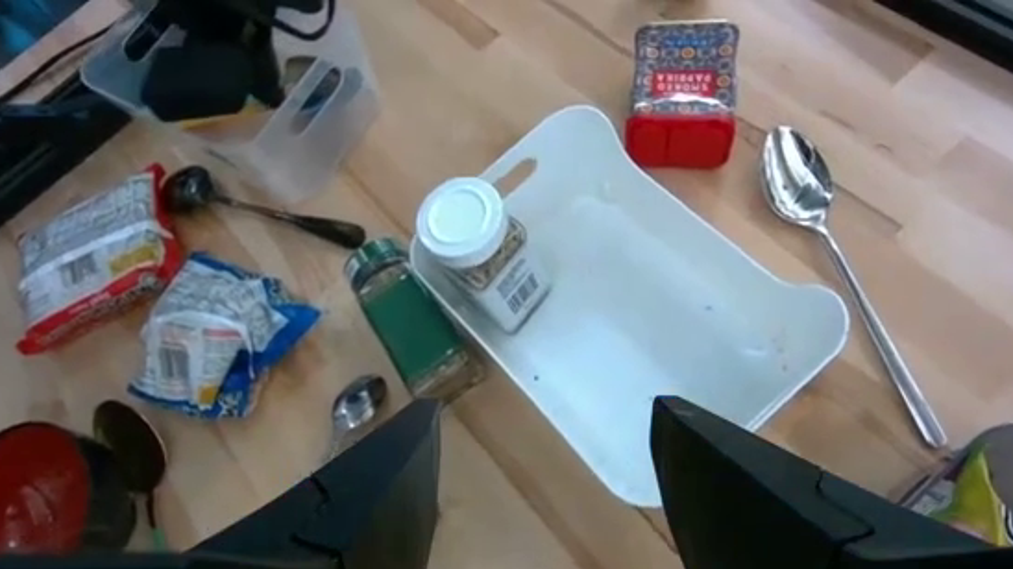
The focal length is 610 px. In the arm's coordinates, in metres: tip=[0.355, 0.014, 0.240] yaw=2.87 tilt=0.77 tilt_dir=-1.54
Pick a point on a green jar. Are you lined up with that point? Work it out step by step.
Green jar: at (405, 324)
Spot straight below the gripper: (647, 520)
Offset right in the image ~ -0.128 m
Offset up in the image ~ 0.111 m
Image right, in the arm's axes = (cos(yaw), sin(yaw)) = (cos(2.87), sin(2.87)) = (-0.963, 0.268)
Image up, in the arm's axes = (-sin(yaw), cos(yaw)) = (-0.268, -0.963)
Move = offset right * image right + offset up * image up = -0.128 * (-0.963, 0.268) + 0.111 * (-0.268, -0.963) = (0.094, -0.141) m
Target = tip + move = (0.355, 0.014) + (0.094, -0.141) = (0.449, -0.127) m
Distance to move = sqrt(0.094**2 + (-0.141)**2) = 0.169 m
Lined up (within 0.02 m)? 0.169 >= 0.02, so no
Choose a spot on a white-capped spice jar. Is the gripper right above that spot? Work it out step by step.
White-capped spice jar: at (475, 250)
Spot straight below the gripper: (647, 520)
Offset right in the image ~ -0.064 m
Offset up in the image ~ 0.117 m
Image right, in the arm's axes = (cos(yaw), sin(yaw)) = (cos(2.87), sin(2.87)) = (-0.963, 0.268)
Image up, in the arm's axes = (-sin(yaw), cos(yaw)) = (-0.268, -0.963)
Move = offset right * image right + offset up * image up = -0.064 * (-0.963, 0.268) + 0.117 * (-0.268, -0.963) = (0.030, -0.130) m
Target = tip + move = (0.355, 0.014) + (0.030, -0.130) = (0.385, -0.116) m
Distance to move = sqrt(0.030**2 + (-0.130)**2) = 0.133 m
Lined up (within 0.02 m)? 0.133 >= 0.02, so no
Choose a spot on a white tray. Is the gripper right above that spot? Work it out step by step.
White tray: at (782, 342)
Spot straight below the gripper: (647, 520)
Offset right in the image ~ 0.082 m
Offset up in the image ~ 0.092 m
Image right, in the arm's axes = (cos(yaw), sin(yaw)) = (cos(2.87), sin(2.87)) = (-0.963, 0.268)
Image up, in the arm's axes = (-sin(yaw), cos(yaw)) = (-0.268, -0.963)
Move = offset right * image right + offset up * image up = 0.082 * (-0.963, 0.268) + 0.092 * (-0.268, -0.963) = (-0.104, -0.067) m
Target = tip + move = (0.355, 0.014) + (-0.104, -0.067) = (0.251, -0.053) m
Distance to move = sqrt((-0.104)**2 + (-0.067)**2) = 0.124 m
Lined up (within 0.02 m)? 0.124 >= 0.02, so no
